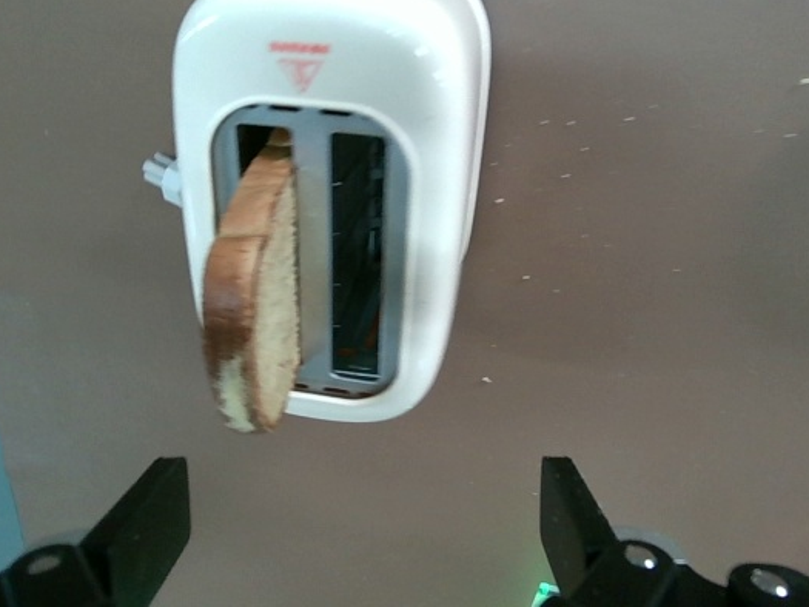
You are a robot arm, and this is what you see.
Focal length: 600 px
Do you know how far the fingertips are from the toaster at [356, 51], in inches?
5.9

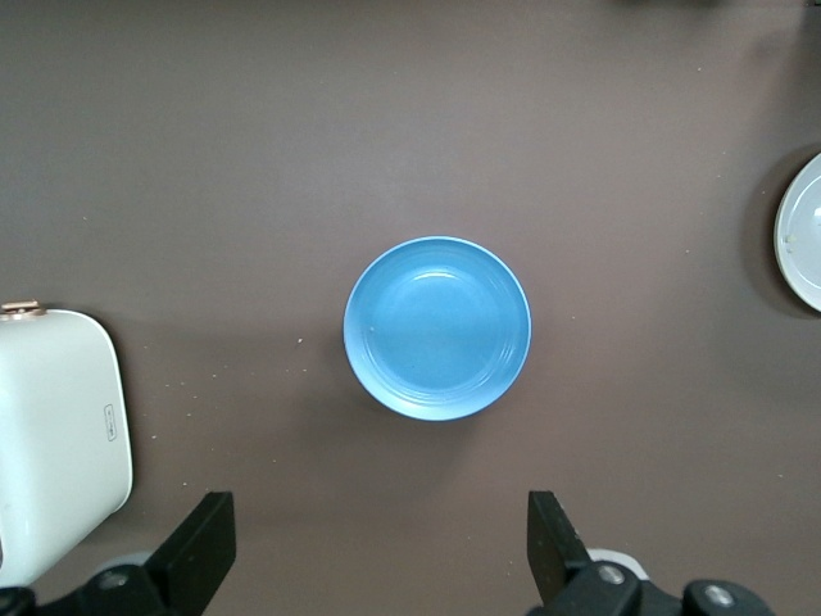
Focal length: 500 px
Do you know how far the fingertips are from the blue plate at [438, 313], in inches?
15.1

